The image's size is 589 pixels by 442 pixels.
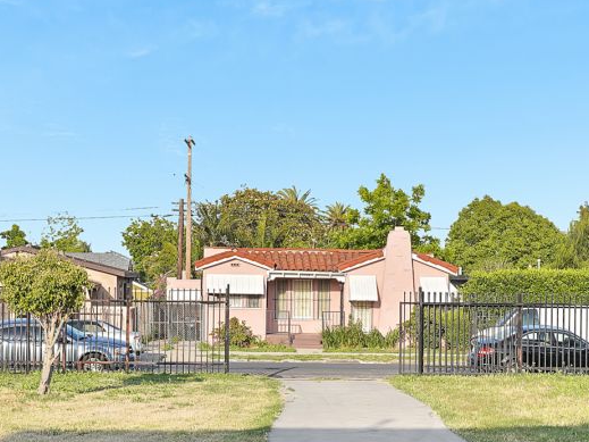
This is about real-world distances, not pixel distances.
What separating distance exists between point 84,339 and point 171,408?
9.26 m

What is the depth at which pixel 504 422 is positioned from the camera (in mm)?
15282

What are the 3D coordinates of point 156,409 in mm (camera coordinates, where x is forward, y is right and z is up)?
(17371, -2253, -3064)

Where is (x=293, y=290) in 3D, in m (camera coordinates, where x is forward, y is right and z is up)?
(45.91, -0.06, -2.97)

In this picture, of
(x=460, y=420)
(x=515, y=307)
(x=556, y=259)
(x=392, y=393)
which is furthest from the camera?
(x=556, y=259)

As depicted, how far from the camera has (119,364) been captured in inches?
1023

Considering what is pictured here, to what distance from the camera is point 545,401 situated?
18.6 meters

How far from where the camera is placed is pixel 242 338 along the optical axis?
135ft

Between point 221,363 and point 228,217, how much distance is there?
47041mm

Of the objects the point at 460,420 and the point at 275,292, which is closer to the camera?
the point at 460,420

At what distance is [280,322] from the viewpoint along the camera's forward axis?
149 feet

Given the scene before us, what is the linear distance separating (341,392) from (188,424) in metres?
5.91

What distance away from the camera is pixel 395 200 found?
65580mm

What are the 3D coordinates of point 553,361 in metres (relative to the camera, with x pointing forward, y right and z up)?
(25.36, 6.09, -3.32)

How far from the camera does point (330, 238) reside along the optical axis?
7722cm

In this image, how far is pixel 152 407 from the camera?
699 inches

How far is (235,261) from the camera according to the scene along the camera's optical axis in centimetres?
4401

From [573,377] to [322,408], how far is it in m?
8.25

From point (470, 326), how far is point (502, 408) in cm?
1061

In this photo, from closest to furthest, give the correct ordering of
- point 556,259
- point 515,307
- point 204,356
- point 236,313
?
1. point 515,307
2. point 204,356
3. point 236,313
4. point 556,259

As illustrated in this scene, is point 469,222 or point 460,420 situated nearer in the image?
point 460,420

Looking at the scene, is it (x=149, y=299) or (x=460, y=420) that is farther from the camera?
(x=149, y=299)

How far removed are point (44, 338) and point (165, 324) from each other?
554 cm
